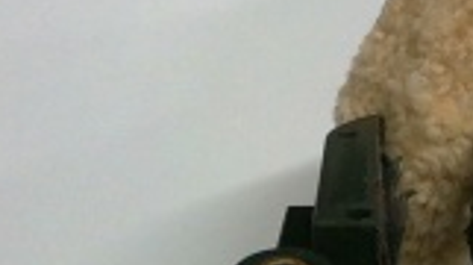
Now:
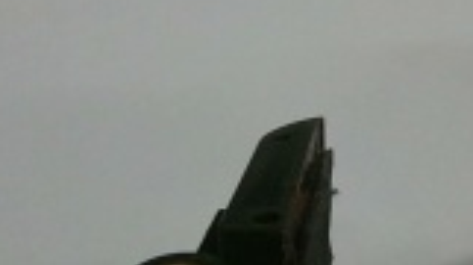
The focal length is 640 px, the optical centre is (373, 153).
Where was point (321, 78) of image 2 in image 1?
[220, 149]
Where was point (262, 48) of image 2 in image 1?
[155, 129]
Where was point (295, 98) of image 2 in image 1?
[188, 181]
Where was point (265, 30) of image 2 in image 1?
[160, 107]
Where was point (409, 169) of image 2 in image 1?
hidden
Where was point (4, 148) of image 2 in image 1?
out of view
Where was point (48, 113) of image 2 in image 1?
out of view
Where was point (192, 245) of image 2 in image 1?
out of view
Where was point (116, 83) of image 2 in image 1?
out of view
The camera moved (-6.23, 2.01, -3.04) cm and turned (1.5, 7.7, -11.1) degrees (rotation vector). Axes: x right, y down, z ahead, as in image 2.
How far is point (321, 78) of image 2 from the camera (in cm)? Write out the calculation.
Same point in image 1: (220, 149)
Lens distortion: small
With the camera's turn undone = (220, 149) rotated by (-1.5, -7.7, 11.1) degrees = (128, 127)
Parallax in x = 128 - 321 = -193 px
Pixels from centre = 128 - 373 = -245 px
Depth = (focal length × move right - pixels from centre × move ahead) / parallax = (640 × (-6.23) - (-245) × (-3.04)) / (-193) = (-3987.2 - 744.8) / (-193) = -4732 / (-193) = 24.5 cm
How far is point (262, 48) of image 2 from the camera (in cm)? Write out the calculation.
Same point in image 1: (155, 129)
Lens distortion: small
With the camera's turn undone = (155, 129) rotated by (-1.5, -7.7, 11.1) degrees = (63, 92)
Parallax in x = 63 - 262 = -199 px
Pixels from centre = 63 - 373 = -310 px
Depth = (focal length × move right - pixels from centre × move ahead) / parallax = (640 × (-6.23) - (-310) × (-3.04)) / (-199) = (-3987.2 - 942.4) / (-199) = -4929.6 / (-199) = 24.8 cm
